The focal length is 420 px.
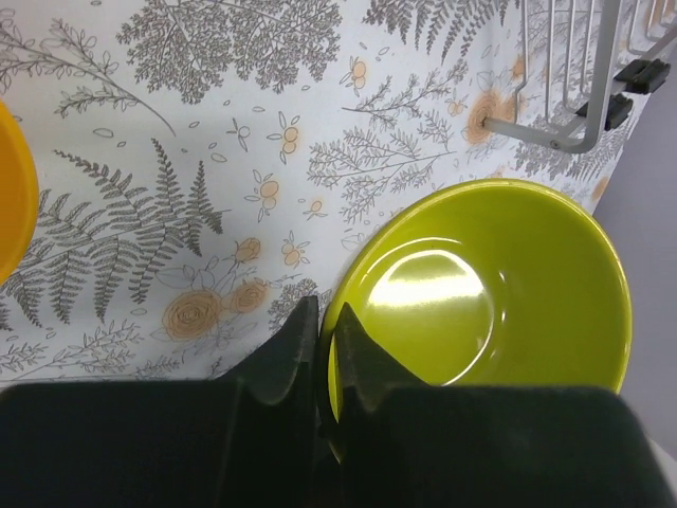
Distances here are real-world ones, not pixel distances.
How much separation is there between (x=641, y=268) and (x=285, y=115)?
67.2 cm

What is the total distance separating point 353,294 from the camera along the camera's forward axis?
6.13 inches

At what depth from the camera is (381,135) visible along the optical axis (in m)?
0.30

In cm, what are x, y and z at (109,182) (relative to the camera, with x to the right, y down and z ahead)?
(-11.1, -3.8, 20.6)

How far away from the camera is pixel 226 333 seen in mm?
304

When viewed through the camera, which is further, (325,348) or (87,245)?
(87,245)

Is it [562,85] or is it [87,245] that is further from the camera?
[562,85]

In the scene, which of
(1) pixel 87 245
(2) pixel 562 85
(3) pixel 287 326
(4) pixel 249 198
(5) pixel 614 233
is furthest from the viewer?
(5) pixel 614 233

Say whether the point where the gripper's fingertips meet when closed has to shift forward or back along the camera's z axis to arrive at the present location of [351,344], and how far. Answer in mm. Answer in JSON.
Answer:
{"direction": "back", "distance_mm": 50}

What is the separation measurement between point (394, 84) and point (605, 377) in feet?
0.72

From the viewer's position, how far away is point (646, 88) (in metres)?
0.33

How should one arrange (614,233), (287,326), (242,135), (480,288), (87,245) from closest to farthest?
(287,326)
(480,288)
(87,245)
(242,135)
(614,233)

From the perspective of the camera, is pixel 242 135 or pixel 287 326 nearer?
pixel 287 326

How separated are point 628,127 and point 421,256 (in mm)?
576

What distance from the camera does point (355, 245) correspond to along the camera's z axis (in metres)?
0.34

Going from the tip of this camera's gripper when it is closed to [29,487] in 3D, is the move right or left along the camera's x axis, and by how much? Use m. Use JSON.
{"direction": "left", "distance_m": 0.020}

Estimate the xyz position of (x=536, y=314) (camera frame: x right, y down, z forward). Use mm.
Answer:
(85, 23, 169)

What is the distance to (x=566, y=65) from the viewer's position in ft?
1.27

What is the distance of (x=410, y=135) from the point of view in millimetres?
318

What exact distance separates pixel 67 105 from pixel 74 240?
6.7cm

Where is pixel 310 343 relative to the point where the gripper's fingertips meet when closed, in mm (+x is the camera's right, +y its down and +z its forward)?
(-4, 4, -42)

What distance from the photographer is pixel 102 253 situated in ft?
0.72

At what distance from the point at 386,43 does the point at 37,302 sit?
0.828ft

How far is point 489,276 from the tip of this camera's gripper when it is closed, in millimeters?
73

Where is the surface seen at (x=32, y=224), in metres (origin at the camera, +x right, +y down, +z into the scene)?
(-0.103, -0.011, 0.142)

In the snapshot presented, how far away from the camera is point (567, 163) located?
50.6 centimetres

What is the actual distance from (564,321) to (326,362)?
0.10m
